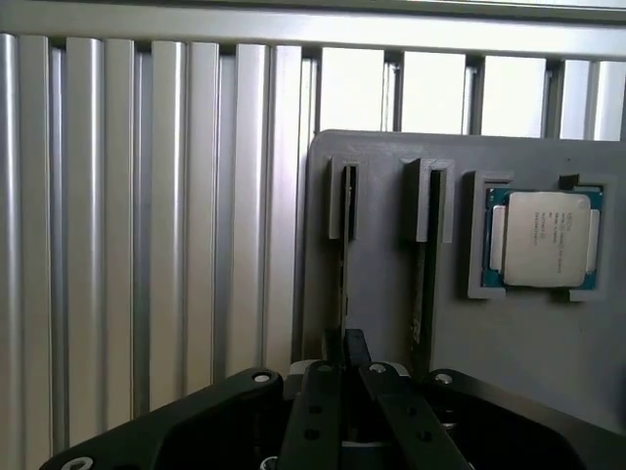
Find the distance between the spot at pixel <227, 15> and the camera. I need it in cm. Answer in a sentence. The distance from the camera to the spot at pixel <227, 15> comes out to 18.2 cm.
Let me check the distance from the spot at pixel <90, 19> to the spot at pixel <534, 200>. I need it in cm. Answer in a sentence. The distance of the spot at pixel <90, 19> from the spot at pixel <534, 200> is about 22.2 cm.
What's the z-distance of the spot at pixel <39, 199> from the camera in cm? Answer in a sentence. The distance from the camera to the spot at pixel <39, 199> is 18.6 cm.
